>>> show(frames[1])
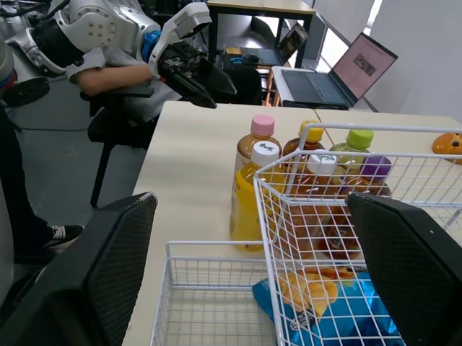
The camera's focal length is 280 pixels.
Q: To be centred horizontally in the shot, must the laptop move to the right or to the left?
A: left
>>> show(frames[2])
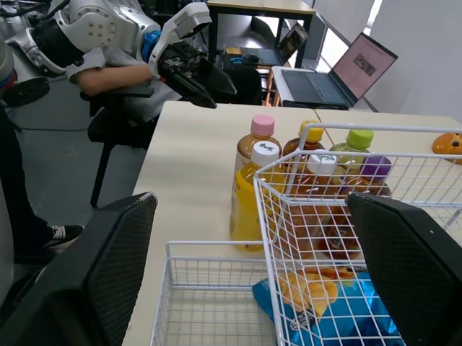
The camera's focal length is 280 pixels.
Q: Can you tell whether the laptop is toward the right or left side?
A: right
